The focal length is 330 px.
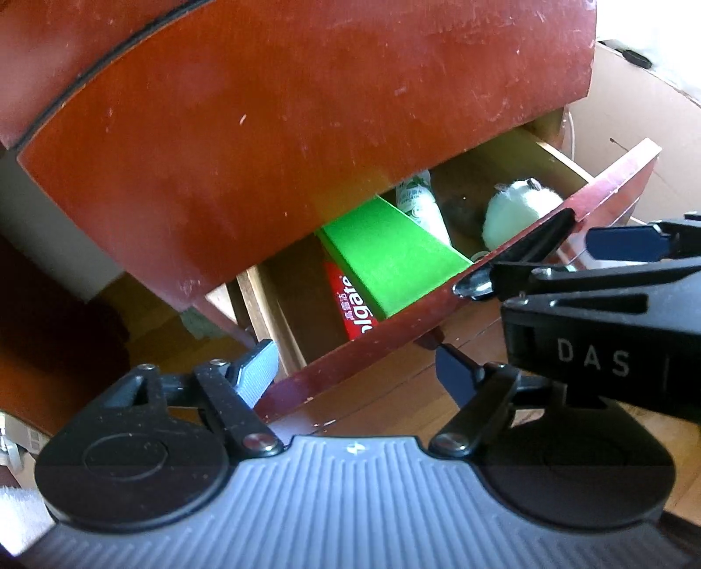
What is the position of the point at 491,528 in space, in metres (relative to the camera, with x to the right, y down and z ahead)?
(0.022, 0.039, 0.038)

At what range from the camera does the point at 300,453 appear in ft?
0.198

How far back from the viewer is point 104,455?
4.6 centimetres

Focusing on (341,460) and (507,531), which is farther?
(341,460)

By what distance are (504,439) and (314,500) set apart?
0.140 ft

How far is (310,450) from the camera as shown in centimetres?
6.1

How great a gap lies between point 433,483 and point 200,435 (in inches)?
1.95

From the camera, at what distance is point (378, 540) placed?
1.51 inches

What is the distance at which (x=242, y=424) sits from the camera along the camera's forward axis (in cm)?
6.9

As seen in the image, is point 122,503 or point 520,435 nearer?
point 122,503

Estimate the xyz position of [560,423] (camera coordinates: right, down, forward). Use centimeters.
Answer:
(4.9, 3.4, 6.2)

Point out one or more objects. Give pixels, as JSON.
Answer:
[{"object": "toothpaste box", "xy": [356, 306]}]

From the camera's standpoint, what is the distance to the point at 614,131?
0.495 m

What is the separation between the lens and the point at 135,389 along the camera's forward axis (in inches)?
3.27

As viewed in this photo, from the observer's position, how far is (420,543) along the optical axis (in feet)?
0.122

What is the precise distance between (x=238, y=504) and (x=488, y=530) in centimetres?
4.2
